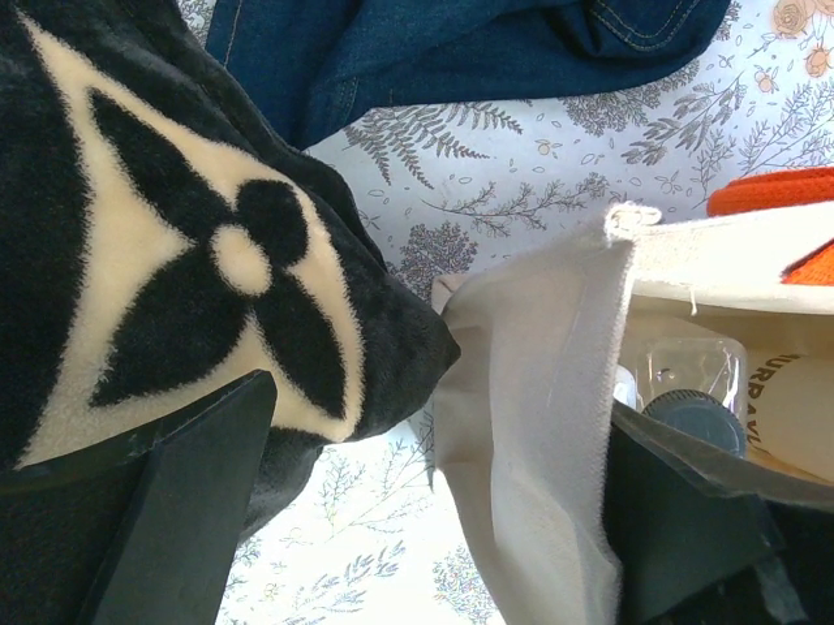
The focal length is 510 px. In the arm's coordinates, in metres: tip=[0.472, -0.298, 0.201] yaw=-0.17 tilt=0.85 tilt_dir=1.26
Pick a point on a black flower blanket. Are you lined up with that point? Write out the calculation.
Black flower blanket: pixel (184, 254)
Where the gripper would land if it went straight down: (388, 361)
Offset right in the picture ≈ -0.064 m
Offset up in the picture ≈ 0.038 m
Picture right, in the arm's axes = (cos(yaw), sin(yaw)) = (cos(-0.17), sin(-0.17)) = (0.986, -0.169)
Picture up, in the arm's axes = (-sin(yaw), cos(yaw)) = (0.169, 0.986)
Move = offset right × picture right + offset up × picture up = -0.064 × (0.986, -0.169) + 0.038 × (0.169, 0.986) = (-0.057, 0.048) m
New position = tip + move = (0.472, -0.298) + (-0.057, 0.048) = (0.415, -0.250) m
Length of the move = √((-0.057)² + 0.048²) = 0.075 m
Lined up (within 0.02 m)? 0.075 ≥ 0.02, so no
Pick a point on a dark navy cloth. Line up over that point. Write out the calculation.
Dark navy cloth: pixel (317, 38)
Where the gripper would land if it went straight down: (388, 361)
Offset right in the picture ≈ -0.031 m
Offset up in the picture ≈ 0.184 m
Picture right, in the arm's axes = (cos(yaw), sin(yaw)) = (cos(-0.17), sin(-0.17)) = (0.986, -0.169)
Picture up, in the arm's axes = (-sin(yaw), cos(yaw)) = (0.169, 0.986)
Move = offset right × picture right + offset up × picture up = -0.031 × (0.986, -0.169) + 0.184 × (0.169, 0.986) = (0.001, 0.187) m
New position = tip + move = (0.472, -0.298) + (0.001, 0.187) = (0.473, -0.111) m
Length of the move = √(0.001² + 0.187²) = 0.187 m
Lined up before the move (within 0.02 m)? 0.187 ≥ 0.02, so no
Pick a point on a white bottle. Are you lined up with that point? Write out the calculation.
White bottle: pixel (791, 384)
Where the gripper would land if it went straight down: (388, 361)
Offset right in the picture ≈ 0.244 m
Offset up in the picture ≈ -0.024 m
Picture right, in the arm's axes = (cos(yaw), sin(yaw)) = (cos(-0.17), sin(-0.17)) = (0.986, -0.169)
Picture up, in the arm's axes = (-sin(yaw), cos(yaw)) = (0.169, 0.986)
Move = offset right × picture right + offset up × picture up = 0.244 × (0.986, -0.169) + (-0.024) × (0.169, 0.986) = (0.237, -0.065) m
New position = tip + move = (0.472, -0.298) + (0.237, -0.065) = (0.709, -0.363) m
Length of the move = √(0.237² + (-0.065)²) = 0.246 m
Lined up (within 0.02 m)? 0.246 ≥ 0.02, so no
